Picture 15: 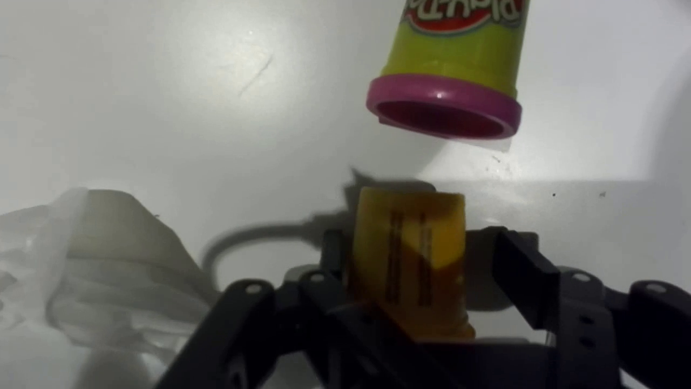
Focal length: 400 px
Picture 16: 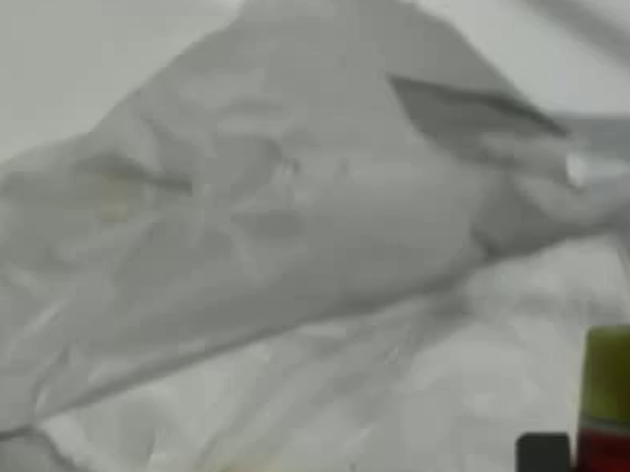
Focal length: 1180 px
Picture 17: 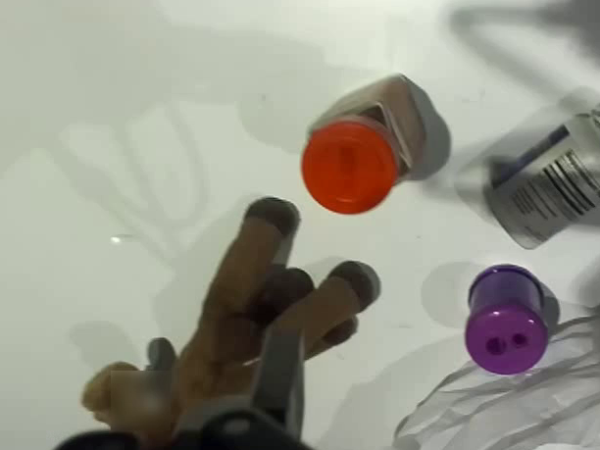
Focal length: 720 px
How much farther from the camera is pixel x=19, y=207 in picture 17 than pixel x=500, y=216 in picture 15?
0.340 metres
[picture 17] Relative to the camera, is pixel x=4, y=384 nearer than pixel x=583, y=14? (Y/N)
N
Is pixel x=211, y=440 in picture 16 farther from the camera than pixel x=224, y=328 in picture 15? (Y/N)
Y
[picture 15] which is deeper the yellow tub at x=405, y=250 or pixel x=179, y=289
pixel x=179, y=289
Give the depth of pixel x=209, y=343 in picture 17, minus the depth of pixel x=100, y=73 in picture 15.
0.248 metres
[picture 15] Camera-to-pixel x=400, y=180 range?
0.164 metres
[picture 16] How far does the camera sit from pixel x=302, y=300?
0.232 metres
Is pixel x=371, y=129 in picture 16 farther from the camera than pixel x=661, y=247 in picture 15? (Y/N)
Y
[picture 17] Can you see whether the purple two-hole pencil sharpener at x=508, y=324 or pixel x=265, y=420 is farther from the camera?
the purple two-hole pencil sharpener at x=508, y=324
